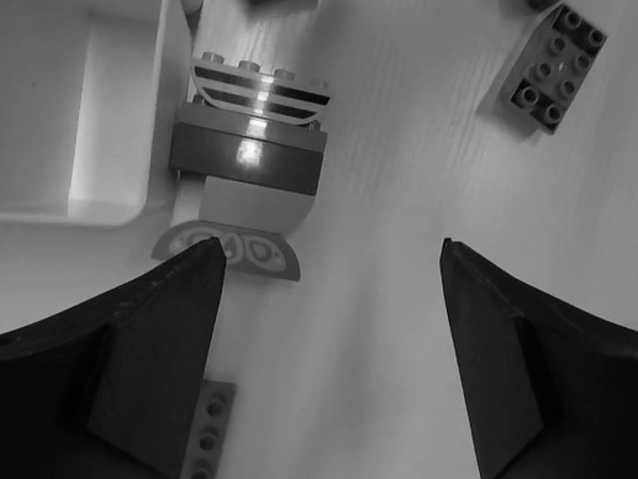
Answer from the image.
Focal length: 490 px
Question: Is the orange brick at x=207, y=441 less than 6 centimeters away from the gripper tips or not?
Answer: no

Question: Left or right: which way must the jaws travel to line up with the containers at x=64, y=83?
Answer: left

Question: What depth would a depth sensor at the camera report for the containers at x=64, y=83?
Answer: 21 centimeters

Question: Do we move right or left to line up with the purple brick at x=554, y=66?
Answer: right

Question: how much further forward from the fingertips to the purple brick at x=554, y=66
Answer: 13 centimeters

